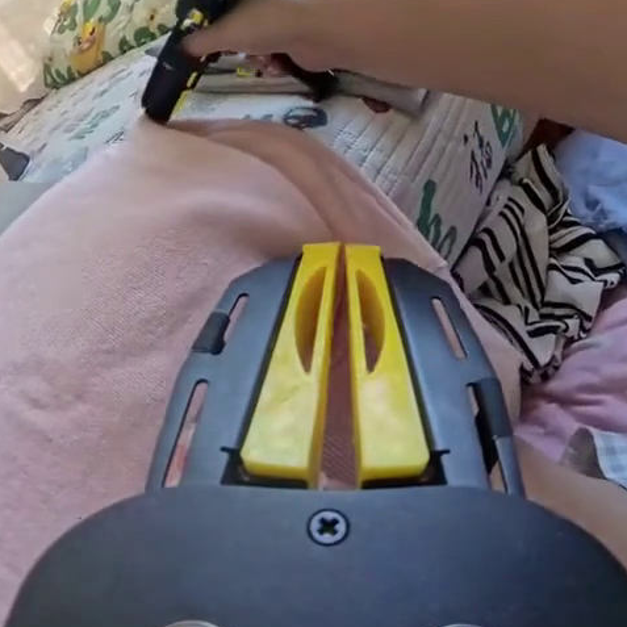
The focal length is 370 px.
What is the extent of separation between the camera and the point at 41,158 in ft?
1.93

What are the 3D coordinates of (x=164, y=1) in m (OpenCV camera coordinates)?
(-0.565, -1.069, 0.940)

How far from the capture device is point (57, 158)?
527 mm

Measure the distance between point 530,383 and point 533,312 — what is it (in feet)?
0.36

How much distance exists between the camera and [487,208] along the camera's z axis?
467mm

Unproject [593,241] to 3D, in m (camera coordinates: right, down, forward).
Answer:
(0.444, -0.095, 0.472)

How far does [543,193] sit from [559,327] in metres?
0.24

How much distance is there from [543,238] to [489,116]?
0.24 m

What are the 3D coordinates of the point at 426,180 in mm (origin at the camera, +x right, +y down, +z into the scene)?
(101, -116, 303)

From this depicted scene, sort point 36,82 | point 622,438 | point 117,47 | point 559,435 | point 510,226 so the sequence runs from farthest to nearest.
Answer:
1. point 36,82
2. point 117,47
3. point 510,226
4. point 559,435
5. point 622,438

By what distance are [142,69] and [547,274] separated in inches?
36.25

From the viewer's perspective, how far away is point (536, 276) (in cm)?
49.5

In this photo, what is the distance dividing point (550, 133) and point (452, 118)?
1.497 feet

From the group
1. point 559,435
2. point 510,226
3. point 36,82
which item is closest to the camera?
point 559,435

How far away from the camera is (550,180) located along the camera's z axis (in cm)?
50.4

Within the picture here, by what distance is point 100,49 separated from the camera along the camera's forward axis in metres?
1.12

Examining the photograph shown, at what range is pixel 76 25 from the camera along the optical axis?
111.9cm

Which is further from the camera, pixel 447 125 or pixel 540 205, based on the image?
pixel 540 205

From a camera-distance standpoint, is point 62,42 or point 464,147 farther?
point 62,42

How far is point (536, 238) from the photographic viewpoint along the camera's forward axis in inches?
19.58

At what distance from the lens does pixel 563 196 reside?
1.669 ft

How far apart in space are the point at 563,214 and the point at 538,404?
0.32 meters
